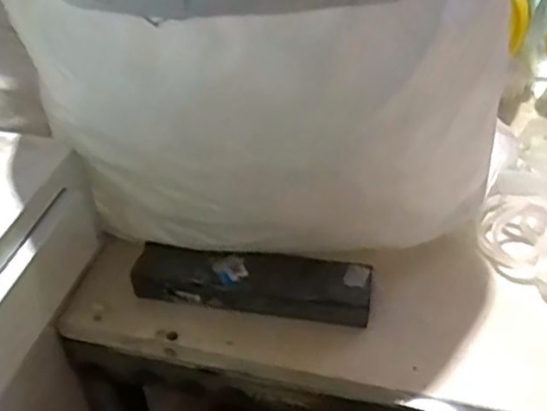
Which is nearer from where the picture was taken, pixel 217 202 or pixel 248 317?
pixel 217 202

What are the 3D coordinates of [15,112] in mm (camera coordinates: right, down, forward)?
(-317, -114, 848)

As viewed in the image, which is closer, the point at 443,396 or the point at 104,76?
the point at 104,76

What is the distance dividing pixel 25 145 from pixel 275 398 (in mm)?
294

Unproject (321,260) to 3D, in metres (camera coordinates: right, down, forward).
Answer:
(0.040, 0.046, 0.576)

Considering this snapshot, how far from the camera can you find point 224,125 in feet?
1.435

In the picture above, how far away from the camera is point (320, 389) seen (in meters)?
0.536

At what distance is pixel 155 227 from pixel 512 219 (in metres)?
0.343

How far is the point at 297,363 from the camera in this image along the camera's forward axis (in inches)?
20.92

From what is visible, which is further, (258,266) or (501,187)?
(501,187)

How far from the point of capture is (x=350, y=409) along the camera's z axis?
54.6 centimetres

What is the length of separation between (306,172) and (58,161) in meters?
0.217

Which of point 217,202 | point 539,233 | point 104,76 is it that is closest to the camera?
point 104,76

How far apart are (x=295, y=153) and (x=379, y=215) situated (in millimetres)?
122

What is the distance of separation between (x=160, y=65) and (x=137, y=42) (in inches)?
0.73

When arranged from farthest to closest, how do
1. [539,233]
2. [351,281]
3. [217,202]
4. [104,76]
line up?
[539,233] → [351,281] → [217,202] → [104,76]

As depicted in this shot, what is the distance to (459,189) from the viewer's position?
1.966ft

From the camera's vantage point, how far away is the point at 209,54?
0.398 metres

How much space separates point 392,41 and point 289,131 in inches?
3.28

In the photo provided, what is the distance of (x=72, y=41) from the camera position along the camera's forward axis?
16.88 inches

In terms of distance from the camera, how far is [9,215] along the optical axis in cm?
51.2

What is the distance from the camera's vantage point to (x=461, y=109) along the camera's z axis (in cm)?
53.1

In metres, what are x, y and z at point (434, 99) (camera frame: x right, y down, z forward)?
(0.117, -0.078, 0.495)
